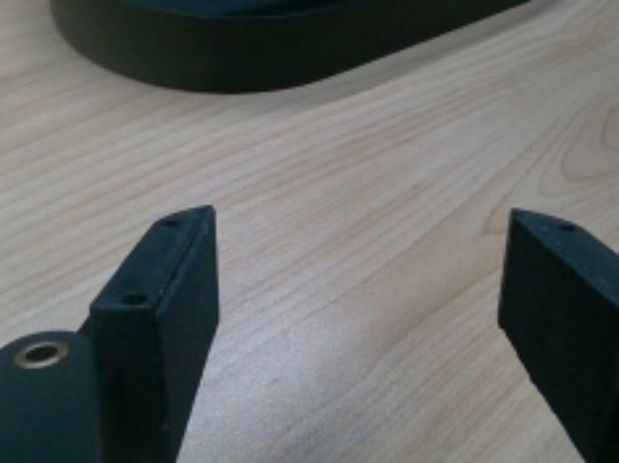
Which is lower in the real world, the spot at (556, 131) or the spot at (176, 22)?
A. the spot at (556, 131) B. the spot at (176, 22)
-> A. the spot at (556, 131)
